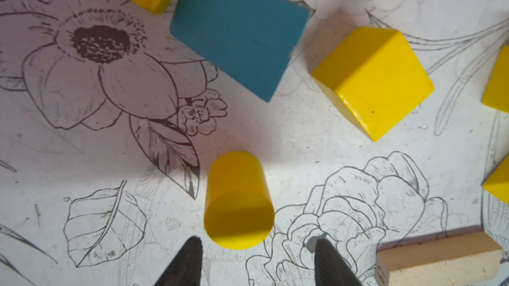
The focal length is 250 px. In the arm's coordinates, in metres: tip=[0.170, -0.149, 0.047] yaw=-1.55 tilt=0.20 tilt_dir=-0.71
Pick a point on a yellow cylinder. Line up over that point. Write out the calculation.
Yellow cylinder: at (239, 213)
Going straight down, the gripper lands at: (257, 229)
Error right in the picture ≈ -0.007 m
Error up in the picture ≈ 0.009 m
Picture right, in the arm's axes = (cos(yaw), sin(yaw)) = (cos(-1.55), sin(-1.55)) = (0.021, -1.000)
Picture up, in the arm's axes = (-sin(yaw), cos(yaw)) = (1.000, 0.021)
Move = error right × picture right + error up × picture up = -0.007 × (0.021, -1.000) + 0.009 × (1.000, 0.021) = (0.009, 0.007) m
New position = tip + move = (0.170, -0.149) + (0.009, 0.007) = (0.179, -0.142) m
Distance to move = √(0.009² + 0.007²) = 0.011 m
Lined up before the move (within 0.02 m)? 0.011 < 0.02, so yes
